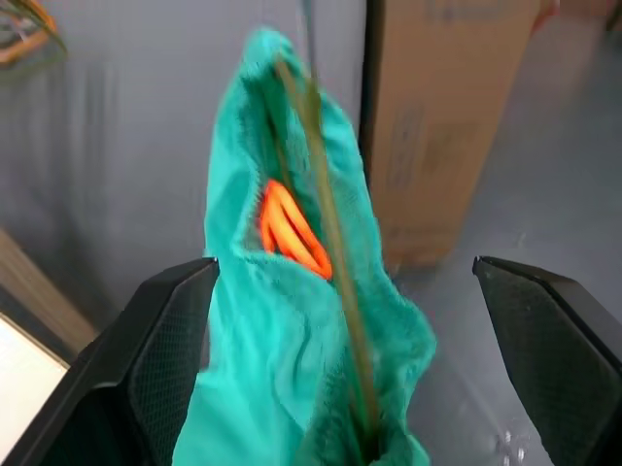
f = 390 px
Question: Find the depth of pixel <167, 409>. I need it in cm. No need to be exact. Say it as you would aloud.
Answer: seven centimetres

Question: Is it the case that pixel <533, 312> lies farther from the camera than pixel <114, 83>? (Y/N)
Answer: N

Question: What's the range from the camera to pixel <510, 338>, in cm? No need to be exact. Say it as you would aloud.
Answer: nine centimetres

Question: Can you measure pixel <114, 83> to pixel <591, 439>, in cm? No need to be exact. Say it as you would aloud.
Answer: sixty-one centimetres

